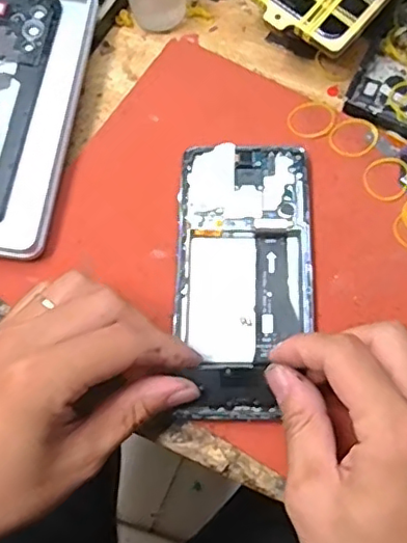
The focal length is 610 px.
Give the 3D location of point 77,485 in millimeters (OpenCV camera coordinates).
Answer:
(-57, 97, 285)

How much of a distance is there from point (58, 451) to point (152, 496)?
2.439ft

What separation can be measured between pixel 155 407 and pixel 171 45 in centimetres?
24.1

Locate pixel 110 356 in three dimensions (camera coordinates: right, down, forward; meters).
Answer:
(-0.041, 0.038, 0.276)

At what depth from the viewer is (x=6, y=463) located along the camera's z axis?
0.27m

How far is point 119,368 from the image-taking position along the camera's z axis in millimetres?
279

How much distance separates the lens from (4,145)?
37.1 centimetres

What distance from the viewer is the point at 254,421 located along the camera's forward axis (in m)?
0.31

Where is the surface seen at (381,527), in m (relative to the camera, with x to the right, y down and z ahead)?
(0.069, 0.099, 0.236)

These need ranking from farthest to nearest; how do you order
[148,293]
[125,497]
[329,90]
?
[125,497] → [329,90] → [148,293]

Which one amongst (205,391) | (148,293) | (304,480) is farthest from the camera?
(148,293)

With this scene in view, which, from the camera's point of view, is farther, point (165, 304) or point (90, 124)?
point (90, 124)

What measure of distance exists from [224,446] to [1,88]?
0.822 feet

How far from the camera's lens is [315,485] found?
25.8cm

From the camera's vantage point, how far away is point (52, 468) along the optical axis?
0.28 meters

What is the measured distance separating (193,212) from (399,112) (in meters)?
0.14

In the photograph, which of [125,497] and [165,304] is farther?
[125,497]

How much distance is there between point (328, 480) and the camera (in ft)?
0.85

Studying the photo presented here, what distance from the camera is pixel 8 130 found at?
1.232 ft

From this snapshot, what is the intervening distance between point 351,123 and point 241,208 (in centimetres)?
8.9

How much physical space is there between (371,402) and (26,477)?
0.492 feet

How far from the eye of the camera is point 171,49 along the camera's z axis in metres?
0.41

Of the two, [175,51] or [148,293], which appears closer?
[148,293]
